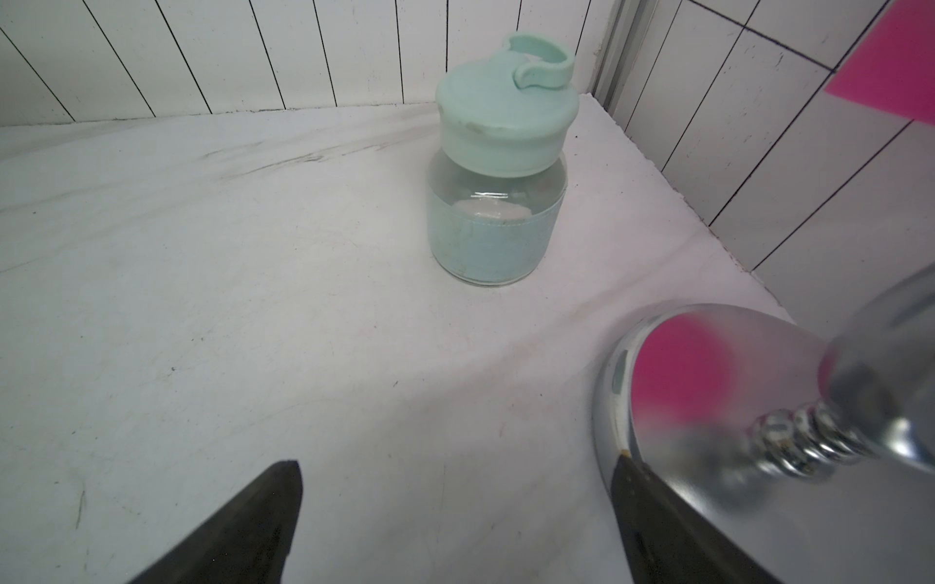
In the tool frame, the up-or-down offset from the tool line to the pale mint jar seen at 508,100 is 94 millimeters up.
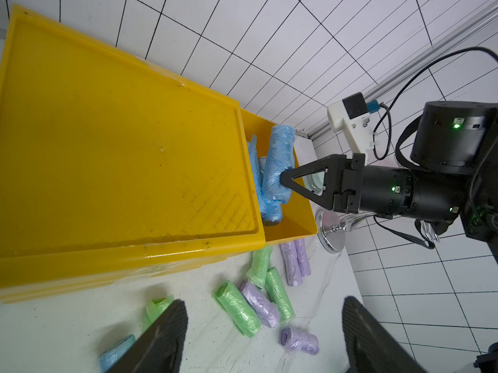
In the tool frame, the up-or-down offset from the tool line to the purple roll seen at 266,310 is 316 millimeters down.
